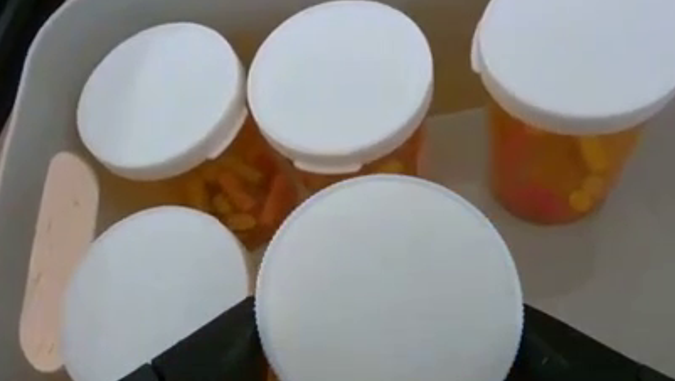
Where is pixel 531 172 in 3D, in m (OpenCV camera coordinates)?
(0.052, -0.005, 0.148)

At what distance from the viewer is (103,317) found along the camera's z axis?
118 mm

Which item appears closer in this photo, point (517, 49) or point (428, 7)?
point (517, 49)

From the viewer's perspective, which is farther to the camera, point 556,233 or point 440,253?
point 556,233

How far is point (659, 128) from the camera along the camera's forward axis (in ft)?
0.576

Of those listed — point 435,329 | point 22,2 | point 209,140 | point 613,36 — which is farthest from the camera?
point 22,2

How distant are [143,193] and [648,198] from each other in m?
0.150

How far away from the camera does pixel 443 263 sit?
98mm

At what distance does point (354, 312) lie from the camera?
0.310 feet

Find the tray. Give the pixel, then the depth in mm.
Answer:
(17,140), 134 mm

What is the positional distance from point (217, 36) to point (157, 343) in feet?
0.263

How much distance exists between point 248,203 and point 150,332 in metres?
0.060

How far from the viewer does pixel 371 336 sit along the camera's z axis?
0.093m

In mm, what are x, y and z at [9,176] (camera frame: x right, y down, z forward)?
(-79, -3, 130)

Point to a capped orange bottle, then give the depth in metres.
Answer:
(389, 329), 0.093 metres

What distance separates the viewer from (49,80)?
143 mm

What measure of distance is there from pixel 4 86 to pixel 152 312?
18.2 centimetres

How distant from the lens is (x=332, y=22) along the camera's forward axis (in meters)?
0.142

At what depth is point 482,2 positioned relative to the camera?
152 mm
